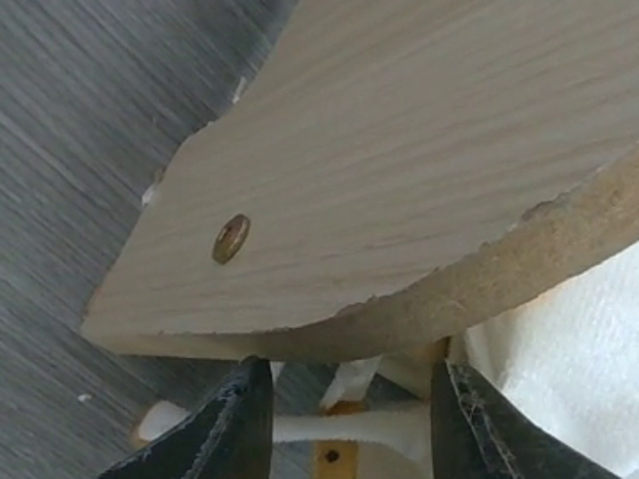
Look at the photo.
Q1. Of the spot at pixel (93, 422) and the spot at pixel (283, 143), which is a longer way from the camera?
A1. The spot at pixel (93, 422).

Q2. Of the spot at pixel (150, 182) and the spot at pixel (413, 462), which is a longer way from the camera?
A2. The spot at pixel (150, 182).

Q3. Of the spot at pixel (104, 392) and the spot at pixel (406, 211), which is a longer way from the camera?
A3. The spot at pixel (104, 392).

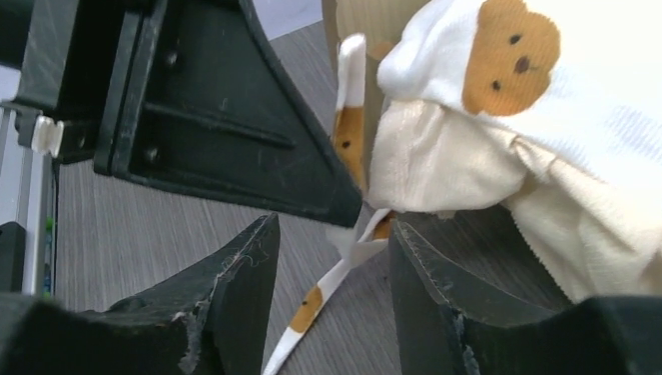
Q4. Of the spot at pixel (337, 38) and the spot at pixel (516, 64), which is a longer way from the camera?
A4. The spot at pixel (337, 38).

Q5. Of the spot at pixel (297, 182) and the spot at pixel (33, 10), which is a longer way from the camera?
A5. The spot at pixel (297, 182).

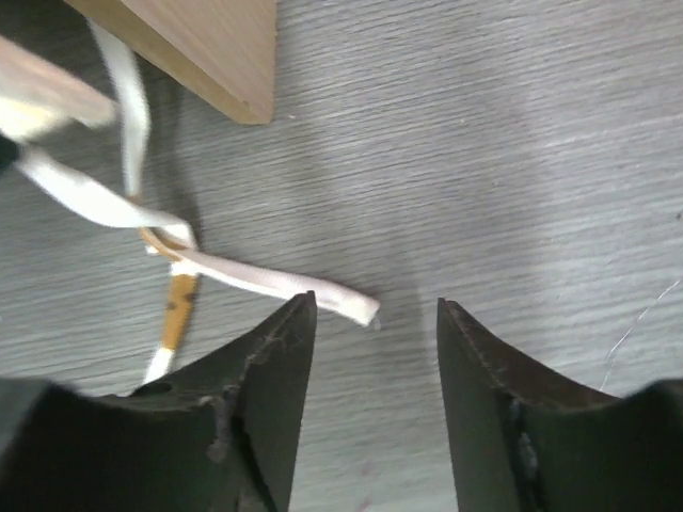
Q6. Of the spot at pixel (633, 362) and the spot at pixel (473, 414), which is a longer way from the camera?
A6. The spot at pixel (633, 362).

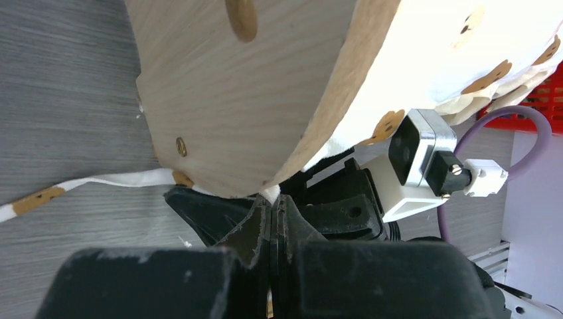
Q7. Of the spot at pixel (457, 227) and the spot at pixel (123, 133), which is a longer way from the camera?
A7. The spot at pixel (457, 227).

